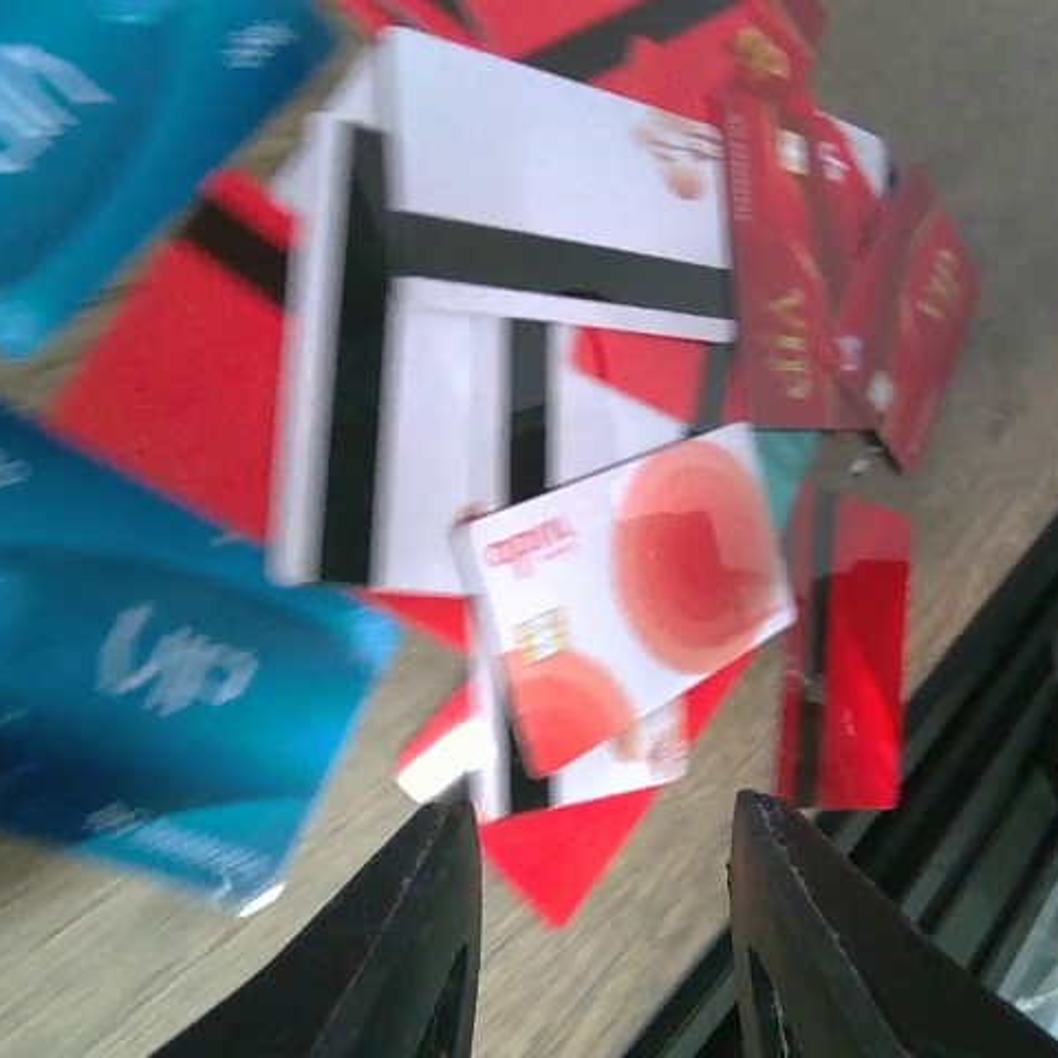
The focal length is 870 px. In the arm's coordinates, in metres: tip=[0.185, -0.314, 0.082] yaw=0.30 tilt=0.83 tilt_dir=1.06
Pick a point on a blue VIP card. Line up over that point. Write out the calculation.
Blue VIP card: pixel (111, 693)
Where the gripper would land: (353, 768)
Gap right in the picture ≈ -0.038 m
Gap up in the picture ≈ 0.015 m
Picture right, in the arm's axes = (cos(yaw), sin(yaw)) = (cos(0.30), sin(0.30)) = (0.955, 0.296)
Picture up, in the arm's axes = (-sin(yaw), cos(yaw)) = (-0.296, 0.955)
Move = gap right × picture right + gap up × picture up = -0.038 × (0.955, 0.296) + 0.015 × (-0.296, 0.955) = (-0.041, 0.003) m
Goal = tip + move = (0.185, -0.314) + (-0.041, 0.003) = (0.144, -0.311) m
Length of the move = √((-0.041)² + 0.003²) = 0.041 m
Already lined up (within 0.02 m)? 0.041 ≥ 0.02, so no
